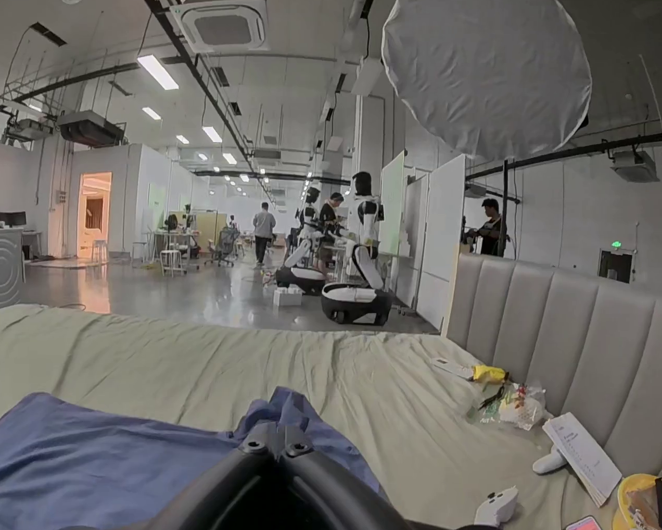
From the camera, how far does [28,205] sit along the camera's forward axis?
454.7 centimetres

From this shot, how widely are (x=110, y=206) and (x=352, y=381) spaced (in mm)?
7489

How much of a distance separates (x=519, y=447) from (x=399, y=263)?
392.3 cm

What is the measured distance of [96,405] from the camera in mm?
391

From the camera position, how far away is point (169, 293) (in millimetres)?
3615

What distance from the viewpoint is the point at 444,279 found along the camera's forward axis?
286.3 cm

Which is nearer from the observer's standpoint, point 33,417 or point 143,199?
point 33,417

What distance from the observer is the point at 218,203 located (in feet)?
22.655

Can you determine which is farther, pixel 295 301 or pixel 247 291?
pixel 247 291

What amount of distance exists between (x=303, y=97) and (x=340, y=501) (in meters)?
8.028

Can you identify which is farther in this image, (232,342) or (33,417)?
(232,342)

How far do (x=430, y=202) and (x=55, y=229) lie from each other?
25.977 feet

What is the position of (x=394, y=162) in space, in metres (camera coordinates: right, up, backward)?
(0.951, 1.484, -4.138)

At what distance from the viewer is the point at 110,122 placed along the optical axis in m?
5.488

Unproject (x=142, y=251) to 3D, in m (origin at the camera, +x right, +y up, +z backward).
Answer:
(-4.376, 0.432, -5.998)

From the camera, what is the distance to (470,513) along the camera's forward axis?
29.5 cm

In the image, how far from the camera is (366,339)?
104.3 centimetres

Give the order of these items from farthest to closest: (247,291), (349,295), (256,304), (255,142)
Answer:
1. (255,142)
2. (247,291)
3. (256,304)
4. (349,295)

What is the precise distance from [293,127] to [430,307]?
6358 millimetres

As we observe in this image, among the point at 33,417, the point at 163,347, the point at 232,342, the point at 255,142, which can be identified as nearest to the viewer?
the point at 33,417

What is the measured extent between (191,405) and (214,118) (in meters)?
7.798

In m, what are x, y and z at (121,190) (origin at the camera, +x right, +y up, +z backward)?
(-4.906, 1.956, -5.752)

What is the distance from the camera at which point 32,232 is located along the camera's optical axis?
451.4cm
